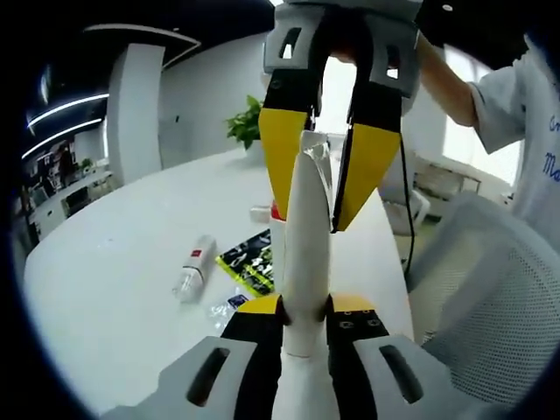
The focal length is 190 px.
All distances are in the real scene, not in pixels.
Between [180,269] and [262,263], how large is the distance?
0.134 m

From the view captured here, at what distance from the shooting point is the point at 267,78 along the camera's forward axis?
0.070m

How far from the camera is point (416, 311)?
19.9 centimetres

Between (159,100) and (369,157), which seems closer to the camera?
(369,157)

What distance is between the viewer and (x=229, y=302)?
20.0cm

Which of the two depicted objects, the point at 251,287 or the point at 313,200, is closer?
the point at 313,200

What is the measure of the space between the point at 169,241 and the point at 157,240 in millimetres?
35

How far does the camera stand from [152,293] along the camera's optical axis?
185 mm

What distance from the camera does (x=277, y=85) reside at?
0.221 ft

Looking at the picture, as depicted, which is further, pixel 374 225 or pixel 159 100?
pixel 159 100

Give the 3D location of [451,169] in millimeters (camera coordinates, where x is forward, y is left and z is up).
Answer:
(1740, -2020, 606)

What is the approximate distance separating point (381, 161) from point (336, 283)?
8.25 inches

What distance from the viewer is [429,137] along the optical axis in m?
1.699

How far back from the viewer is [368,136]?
0.213ft

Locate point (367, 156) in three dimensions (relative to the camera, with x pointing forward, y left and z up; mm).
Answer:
(68, -28, 24)

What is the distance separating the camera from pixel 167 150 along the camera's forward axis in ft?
8.039

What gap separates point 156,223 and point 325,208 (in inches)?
17.62

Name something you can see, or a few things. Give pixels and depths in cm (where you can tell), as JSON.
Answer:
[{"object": "table", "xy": [114, 288]}, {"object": "small bottle", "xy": [193, 271], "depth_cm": 20.7}, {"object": "white tube", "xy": [307, 236], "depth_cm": 8.0}]
